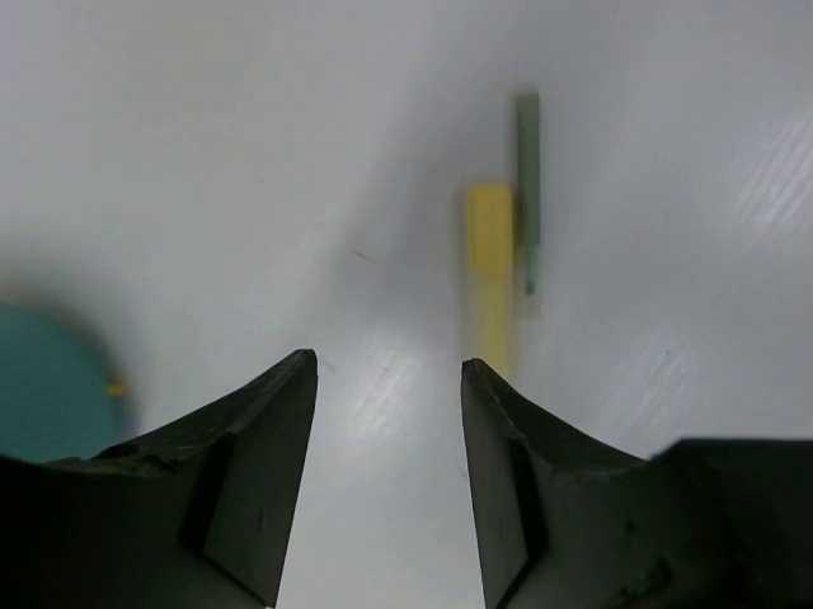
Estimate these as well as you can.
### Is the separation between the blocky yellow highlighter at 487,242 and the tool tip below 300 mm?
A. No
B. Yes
B

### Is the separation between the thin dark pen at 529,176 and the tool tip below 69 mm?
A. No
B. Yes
A

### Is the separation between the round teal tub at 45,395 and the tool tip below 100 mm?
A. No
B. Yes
A

